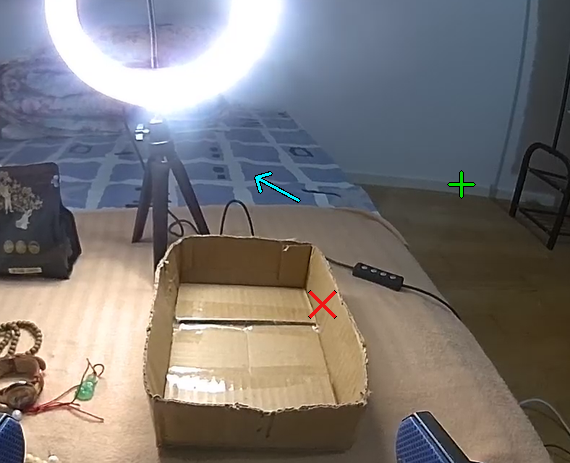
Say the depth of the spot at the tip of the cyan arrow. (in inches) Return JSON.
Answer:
{"result_in": 37.7}
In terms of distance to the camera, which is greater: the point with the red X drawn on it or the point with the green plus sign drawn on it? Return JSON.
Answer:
{"result": "point with the green plus sign drawn on it"}
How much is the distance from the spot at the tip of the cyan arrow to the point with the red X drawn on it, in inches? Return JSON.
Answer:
{"result_in": 20.8}
